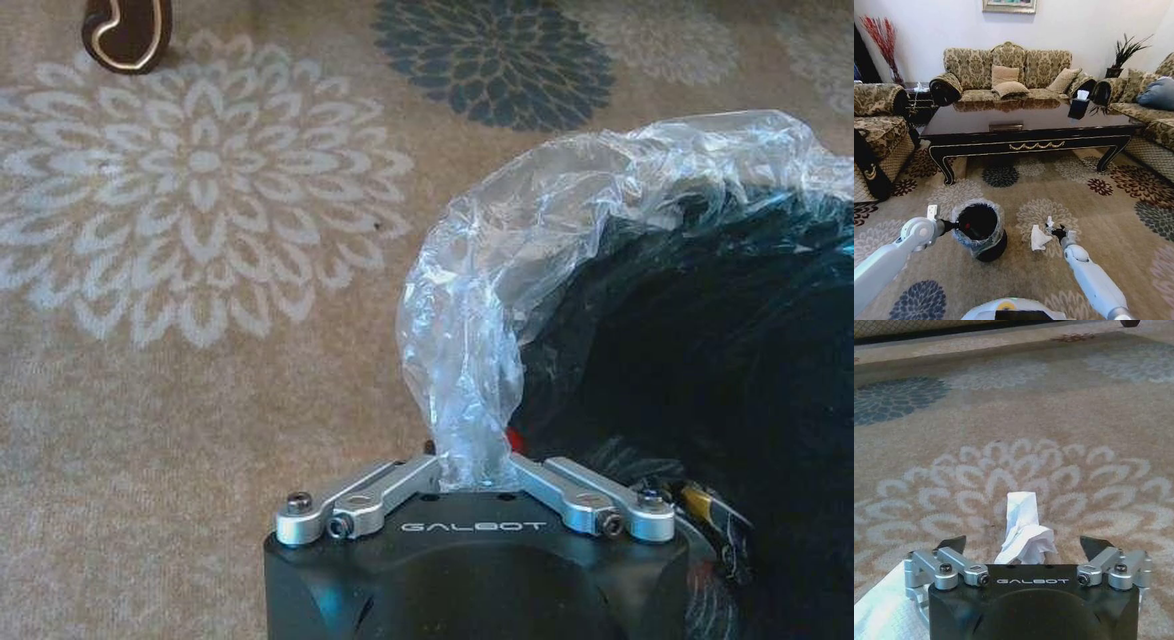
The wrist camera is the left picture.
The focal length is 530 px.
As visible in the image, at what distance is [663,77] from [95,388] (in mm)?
900

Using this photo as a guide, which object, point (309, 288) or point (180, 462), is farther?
point (309, 288)

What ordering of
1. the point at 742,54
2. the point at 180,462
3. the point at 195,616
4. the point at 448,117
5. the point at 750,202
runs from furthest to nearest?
the point at 742,54
the point at 448,117
the point at 180,462
the point at 195,616
the point at 750,202

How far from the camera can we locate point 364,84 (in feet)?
2.236

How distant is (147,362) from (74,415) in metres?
0.066

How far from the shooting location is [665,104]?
2.657 ft

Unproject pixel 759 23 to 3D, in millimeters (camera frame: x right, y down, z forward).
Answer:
(645, -594, 1018)

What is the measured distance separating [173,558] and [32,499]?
0.367 feet

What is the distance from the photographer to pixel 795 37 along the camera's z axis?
1021 mm

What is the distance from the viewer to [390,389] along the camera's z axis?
0.486 meters

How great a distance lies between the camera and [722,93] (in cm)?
86.2

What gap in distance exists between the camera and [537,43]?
0.817 m

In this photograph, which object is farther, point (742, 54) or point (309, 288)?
point (742, 54)

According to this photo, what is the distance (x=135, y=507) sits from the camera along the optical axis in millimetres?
392

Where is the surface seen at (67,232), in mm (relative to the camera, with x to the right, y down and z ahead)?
(-341, -89, 490)

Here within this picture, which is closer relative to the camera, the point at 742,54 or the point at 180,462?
the point at 180,462

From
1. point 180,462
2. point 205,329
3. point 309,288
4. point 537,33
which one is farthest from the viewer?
point 537,33

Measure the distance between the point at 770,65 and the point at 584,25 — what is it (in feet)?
1.212

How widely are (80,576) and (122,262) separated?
0.269 metres

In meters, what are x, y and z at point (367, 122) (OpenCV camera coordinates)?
(-0.077, -0.252, 0.648)

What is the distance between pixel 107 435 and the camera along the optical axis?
41.2 centimetres

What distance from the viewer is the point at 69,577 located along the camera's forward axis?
362 mm

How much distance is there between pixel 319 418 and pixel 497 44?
641 mm
